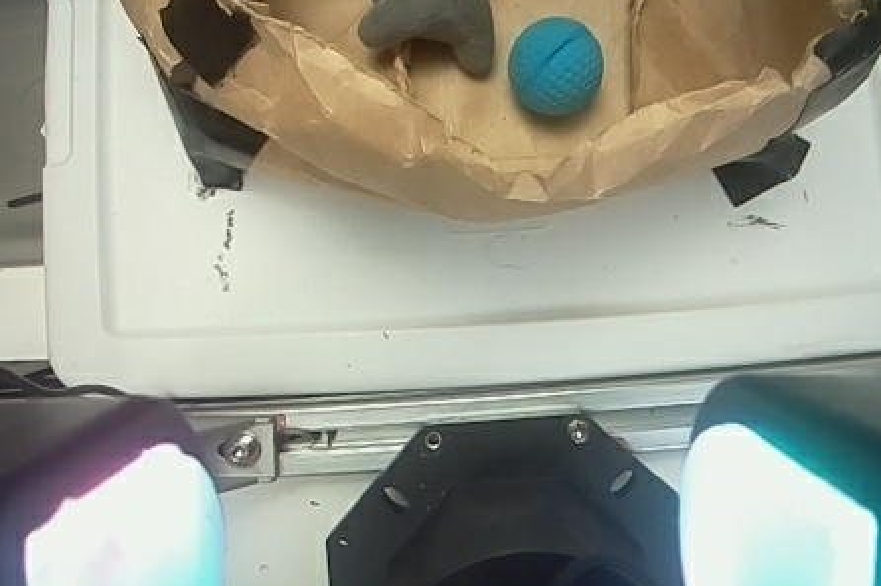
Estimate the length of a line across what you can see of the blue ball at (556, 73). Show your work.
Physical span ≈ 4.1 cm
Opposite edges: (556, 18), (556, 119)
Span in pixels = 119 - 18 = 101 px
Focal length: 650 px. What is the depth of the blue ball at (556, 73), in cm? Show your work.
Depth = focal length × physical span / span in pixels = 650 × 4.1 / 101 = 26.4 cm
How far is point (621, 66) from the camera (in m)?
0.294
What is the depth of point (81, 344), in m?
0.287
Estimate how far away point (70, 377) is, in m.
0.286
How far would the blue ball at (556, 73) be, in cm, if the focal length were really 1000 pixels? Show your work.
Depth = focal length × physical span / span in pixels = 1000 × 4.1 / 101 = 40.6 cm
